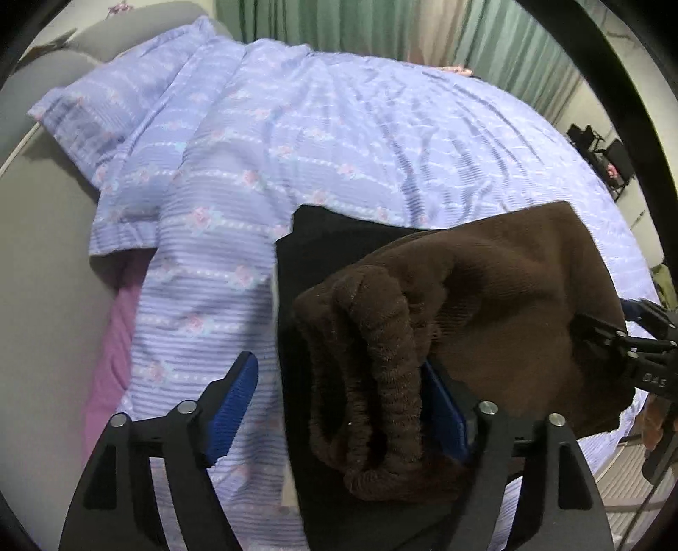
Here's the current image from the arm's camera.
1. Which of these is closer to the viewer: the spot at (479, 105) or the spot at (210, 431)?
In the comparison between the spot at (479, 105) and the spot at (210, 431), the closer to the camera is the spot at (210, 431).
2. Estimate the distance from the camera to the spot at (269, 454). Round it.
Judging by eye, the spot at (269, 454) is 8 inches from the camera.
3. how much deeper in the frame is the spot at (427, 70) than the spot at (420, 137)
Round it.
The camera's distance to the spot at (427, 70) is greater than its distance to the spot at (420, 137) by 15 inches.
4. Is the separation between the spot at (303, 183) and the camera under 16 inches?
Yes
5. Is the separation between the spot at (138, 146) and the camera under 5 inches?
No
